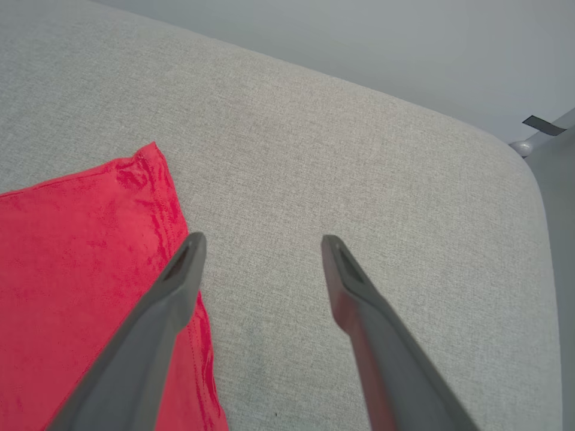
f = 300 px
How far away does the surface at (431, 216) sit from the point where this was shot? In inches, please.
Its depth is about 12.1 in.
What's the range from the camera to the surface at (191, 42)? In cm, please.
The camera is 33.4 cm from the surface at (191, 42).
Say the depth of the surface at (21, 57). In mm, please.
About 261 mm.
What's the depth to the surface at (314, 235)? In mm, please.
266 mm or so.
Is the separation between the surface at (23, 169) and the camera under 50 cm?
yep
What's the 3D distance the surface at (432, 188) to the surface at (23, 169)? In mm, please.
Approximately 388 mm.
